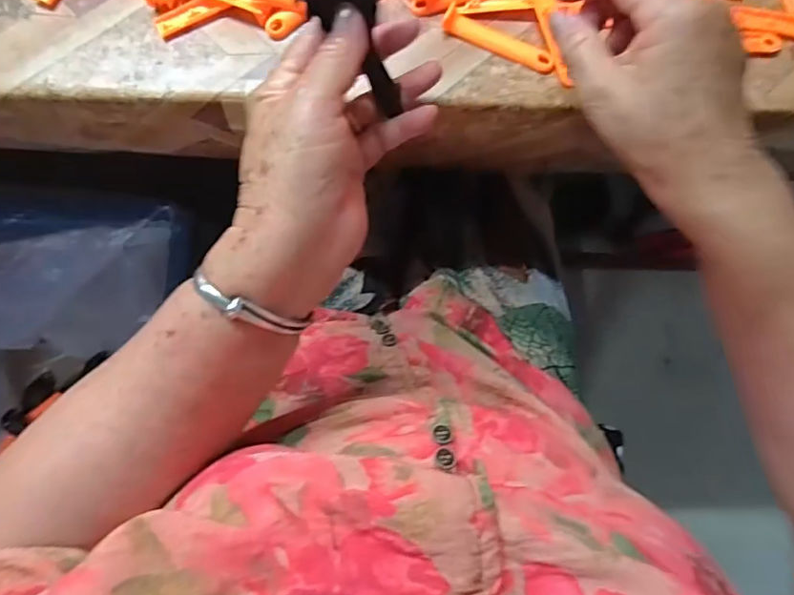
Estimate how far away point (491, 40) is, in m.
0.34
